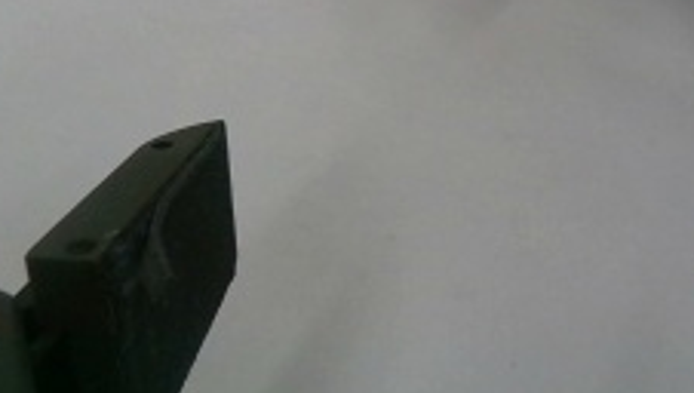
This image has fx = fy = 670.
The depth of pixel (649, 222) is 22 centimeters.
The camera depth at pixel (514, 148) is 22 centimeters.
A straight line from pixel (603, 204) to pixel (483, 280) would be 6 centimeters long.
